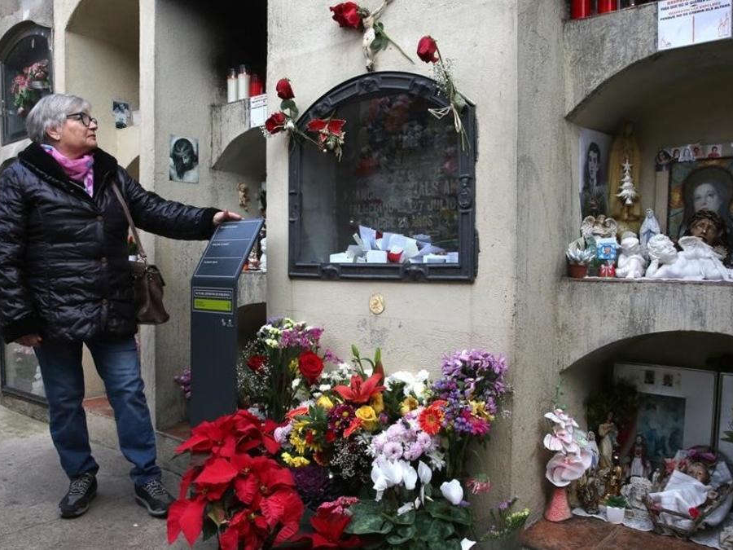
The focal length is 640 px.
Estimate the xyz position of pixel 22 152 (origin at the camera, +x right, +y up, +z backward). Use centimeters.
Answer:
(-170, 60, -316)

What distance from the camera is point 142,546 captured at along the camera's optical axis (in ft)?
10.0

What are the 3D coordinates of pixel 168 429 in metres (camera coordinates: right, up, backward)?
(-1.39, -1.09, -4.52)

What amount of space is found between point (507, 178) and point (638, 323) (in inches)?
34.2

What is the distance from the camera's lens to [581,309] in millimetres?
3014

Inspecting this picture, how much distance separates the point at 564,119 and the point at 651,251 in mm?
745

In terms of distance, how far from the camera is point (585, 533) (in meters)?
2.90

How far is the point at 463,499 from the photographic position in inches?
111

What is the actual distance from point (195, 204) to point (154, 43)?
1122mm

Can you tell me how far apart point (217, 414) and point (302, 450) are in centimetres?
66

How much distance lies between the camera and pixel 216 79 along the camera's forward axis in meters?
4.82

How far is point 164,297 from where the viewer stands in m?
4.59

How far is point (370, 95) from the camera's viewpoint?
3274 mm

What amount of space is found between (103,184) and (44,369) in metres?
1.01

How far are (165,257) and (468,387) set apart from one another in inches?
105

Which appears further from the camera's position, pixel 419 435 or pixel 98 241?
pixel 98 241

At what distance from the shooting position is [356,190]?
3.65 metres

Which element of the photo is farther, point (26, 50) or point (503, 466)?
point (26, 50)

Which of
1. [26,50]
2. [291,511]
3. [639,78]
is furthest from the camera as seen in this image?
[26,50]

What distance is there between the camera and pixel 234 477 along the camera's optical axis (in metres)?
2.55

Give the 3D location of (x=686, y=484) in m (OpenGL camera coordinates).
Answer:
(1.45, -0.95, -2.92)

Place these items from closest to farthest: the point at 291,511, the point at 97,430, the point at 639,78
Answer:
1. the point at 291,511
2. the point at 639,78
3. the point at 97,430

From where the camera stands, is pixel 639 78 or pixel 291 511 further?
pixel 639 78
